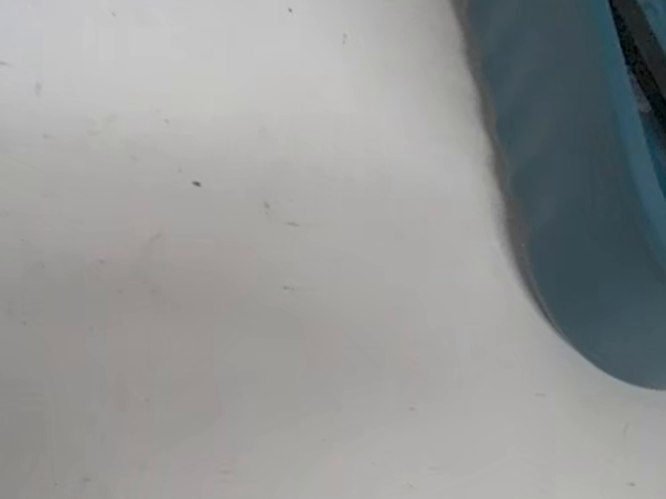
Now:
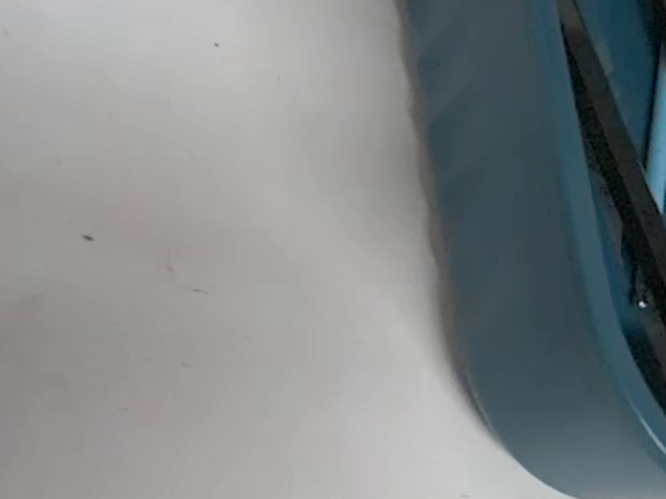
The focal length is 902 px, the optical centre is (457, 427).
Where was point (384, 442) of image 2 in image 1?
[463, 348]
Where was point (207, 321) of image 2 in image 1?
[302, 249]
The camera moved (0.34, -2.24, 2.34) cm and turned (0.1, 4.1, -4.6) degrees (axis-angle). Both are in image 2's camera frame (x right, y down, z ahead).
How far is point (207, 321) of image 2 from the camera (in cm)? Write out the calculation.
Same point in image 1: (302, 249)
Lens distortion: small, but non-square pixels can throw off triangulation
Depth ≈ 19.2 cm
